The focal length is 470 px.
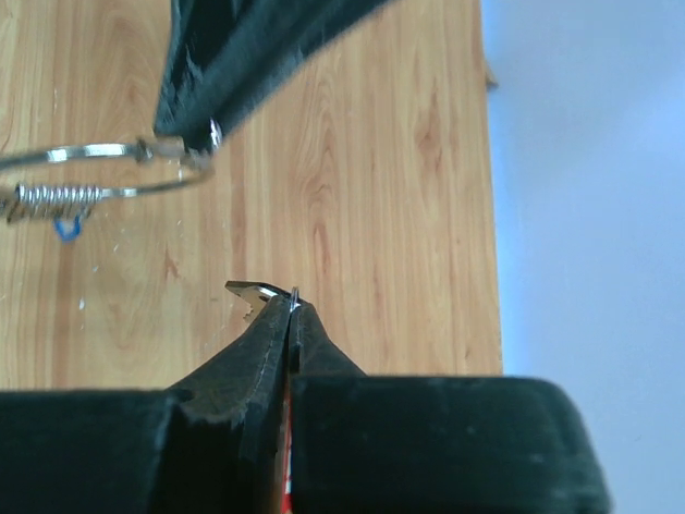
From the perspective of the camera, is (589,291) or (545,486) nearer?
(545,486)

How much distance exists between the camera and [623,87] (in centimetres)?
61.4

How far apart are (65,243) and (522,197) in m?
0.61

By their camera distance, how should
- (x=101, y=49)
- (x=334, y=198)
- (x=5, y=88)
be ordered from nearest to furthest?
(x=5, y=88)
(x=101, y=49)
(x=334, y=198)

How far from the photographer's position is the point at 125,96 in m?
0.34

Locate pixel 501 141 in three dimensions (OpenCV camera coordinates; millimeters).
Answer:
(241, -177, 727)

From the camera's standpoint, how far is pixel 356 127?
0.52m

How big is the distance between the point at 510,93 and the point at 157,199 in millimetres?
574

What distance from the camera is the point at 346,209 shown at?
500mm

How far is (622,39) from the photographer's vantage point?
0.62m

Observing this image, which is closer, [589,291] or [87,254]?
[87,254]

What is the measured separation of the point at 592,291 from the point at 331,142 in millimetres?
404

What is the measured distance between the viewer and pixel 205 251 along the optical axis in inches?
15.02

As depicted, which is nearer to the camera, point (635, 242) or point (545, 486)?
point (545, 486)

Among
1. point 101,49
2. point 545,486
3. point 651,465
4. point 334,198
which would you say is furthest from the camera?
point 651,465

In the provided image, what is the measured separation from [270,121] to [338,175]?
95 mm

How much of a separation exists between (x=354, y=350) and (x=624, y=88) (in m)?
0.48

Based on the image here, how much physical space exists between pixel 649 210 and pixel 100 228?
61.1cm

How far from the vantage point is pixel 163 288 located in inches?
13.95

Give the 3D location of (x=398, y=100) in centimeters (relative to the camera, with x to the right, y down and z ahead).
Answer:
(6.7, -19.1, 57.6)

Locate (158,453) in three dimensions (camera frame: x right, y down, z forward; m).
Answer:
(-0.014, 0.015, 0.035)

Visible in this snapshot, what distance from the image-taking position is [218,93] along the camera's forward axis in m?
0.11

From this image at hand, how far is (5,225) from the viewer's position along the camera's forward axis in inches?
11.21
